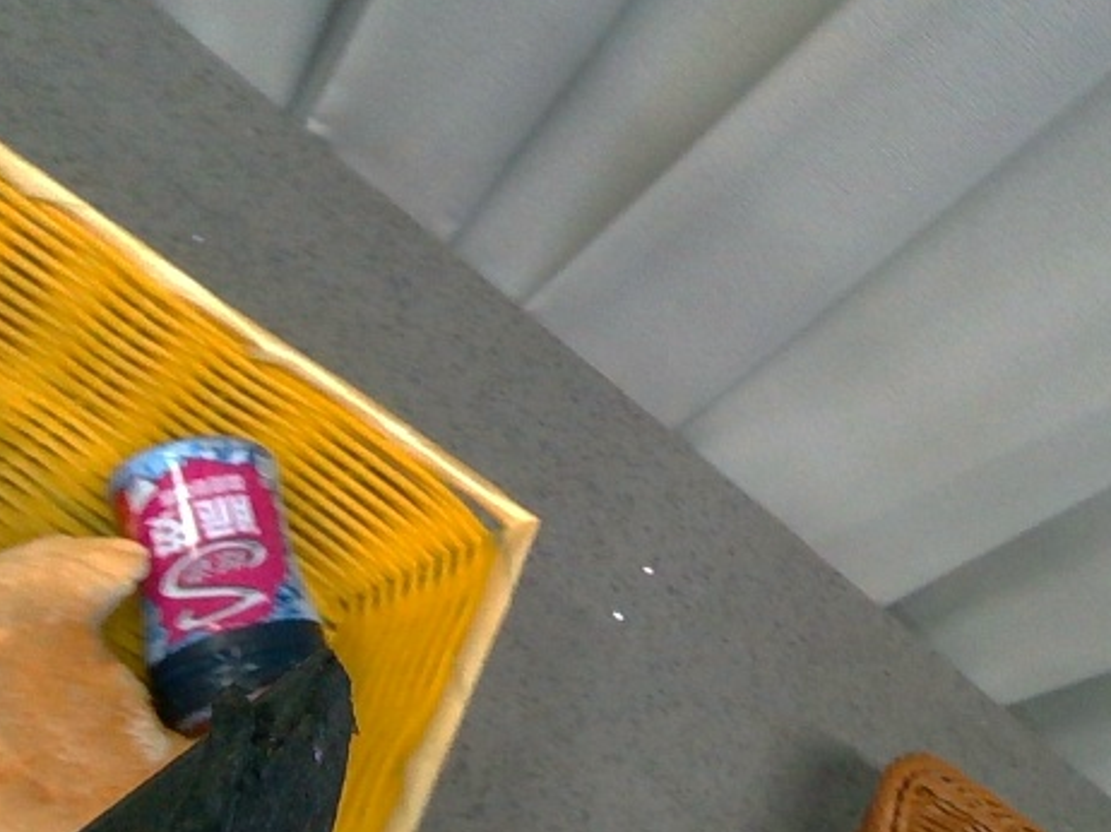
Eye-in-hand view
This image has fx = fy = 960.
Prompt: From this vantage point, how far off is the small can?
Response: about 26.5 centimetres

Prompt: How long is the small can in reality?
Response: about 7.3 centimetres

